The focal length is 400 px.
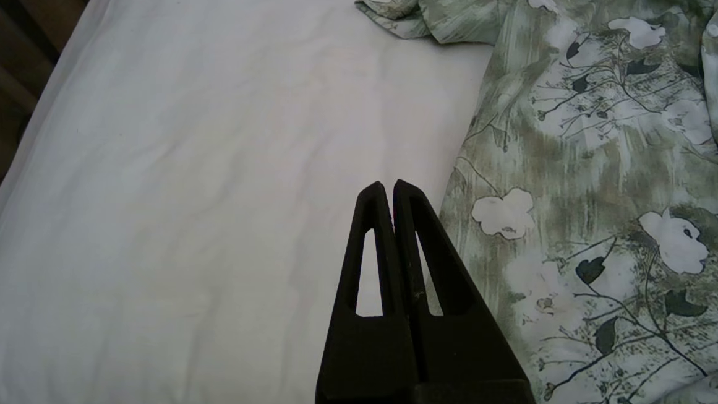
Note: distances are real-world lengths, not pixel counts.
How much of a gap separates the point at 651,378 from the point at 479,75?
0.272 m

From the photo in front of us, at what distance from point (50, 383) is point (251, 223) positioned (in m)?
0.175

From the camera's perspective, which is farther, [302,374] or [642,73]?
[642,73]

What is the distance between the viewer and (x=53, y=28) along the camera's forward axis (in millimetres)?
1263

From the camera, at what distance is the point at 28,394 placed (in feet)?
0.885

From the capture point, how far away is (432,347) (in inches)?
2.97

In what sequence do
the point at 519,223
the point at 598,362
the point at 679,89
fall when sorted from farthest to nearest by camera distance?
the point at 679,89
the point at 519,223
the point at 598,362

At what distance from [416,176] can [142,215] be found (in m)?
0.221

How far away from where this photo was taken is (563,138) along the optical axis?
1.069 ft

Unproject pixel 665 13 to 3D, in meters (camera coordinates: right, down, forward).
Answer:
(0.294, -0.181, 0.393)

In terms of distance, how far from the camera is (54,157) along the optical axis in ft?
1.150

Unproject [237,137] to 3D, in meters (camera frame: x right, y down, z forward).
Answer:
(-0.107, -0.056, 0.350)

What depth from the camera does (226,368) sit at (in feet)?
0.876

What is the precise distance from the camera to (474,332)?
78 millimetres

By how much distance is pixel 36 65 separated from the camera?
122.8 centimetres

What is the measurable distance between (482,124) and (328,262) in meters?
0.162

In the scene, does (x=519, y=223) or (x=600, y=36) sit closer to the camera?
(x=519, y=223)

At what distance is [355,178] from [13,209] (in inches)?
11.27

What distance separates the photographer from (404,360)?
74 millimetres

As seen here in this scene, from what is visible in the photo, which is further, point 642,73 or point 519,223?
point 642,73

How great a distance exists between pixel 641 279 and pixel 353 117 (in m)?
0.248

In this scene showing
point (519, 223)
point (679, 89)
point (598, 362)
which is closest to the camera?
point (598, 362)

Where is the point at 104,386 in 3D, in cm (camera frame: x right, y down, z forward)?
(-17.5, 12.7, 26.8)
